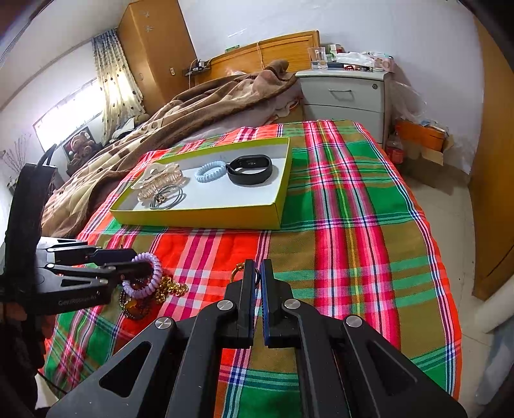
Distance of the black wristband located at (247, 161) relative to the brown blanket located at (166, 129)? Use a full sentence.
Measured in 3D, the distance from the brown blanket located at (166, 129) to the black wristband located at (247, 161) is 49.8 cm.
Any idea how wide the black wristband is? Use a full sentence.
The breadth of the black wristband is about 6.1 cm.
Say which is nearer to the lens: the brown blanket or the black wristband. Use a full sentence.
Between the brown blanket and the black wristband, the lens is nearest to the black wristband.
From the camera, how far is the plaid cloth? Use a full sentence.
The distance between the lens and the plaid cloth is 15.9 cm.
